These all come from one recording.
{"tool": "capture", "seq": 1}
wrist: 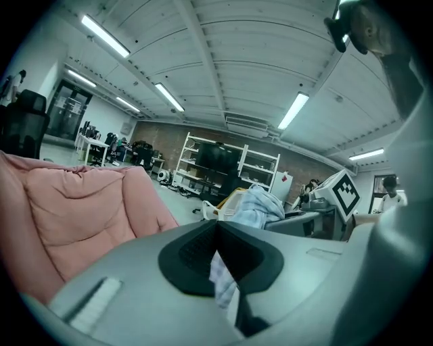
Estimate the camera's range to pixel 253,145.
3.71 m
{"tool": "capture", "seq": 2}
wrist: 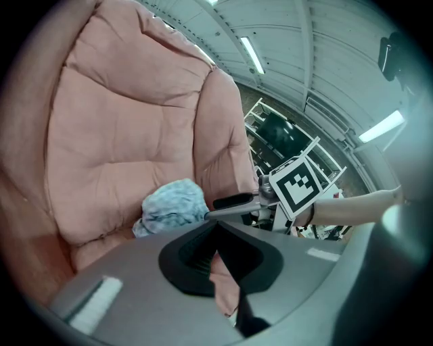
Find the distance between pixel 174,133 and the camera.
0.26 m
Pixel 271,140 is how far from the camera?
2.57 m
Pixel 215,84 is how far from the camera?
0.30 m
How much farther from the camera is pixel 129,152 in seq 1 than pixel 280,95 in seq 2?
1.47 m
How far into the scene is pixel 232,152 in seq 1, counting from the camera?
3.06 m
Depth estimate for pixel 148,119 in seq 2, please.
0.20 m
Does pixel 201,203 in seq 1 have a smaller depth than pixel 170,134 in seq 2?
No
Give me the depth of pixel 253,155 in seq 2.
3.04 m
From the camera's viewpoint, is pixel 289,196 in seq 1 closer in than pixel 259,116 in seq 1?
No
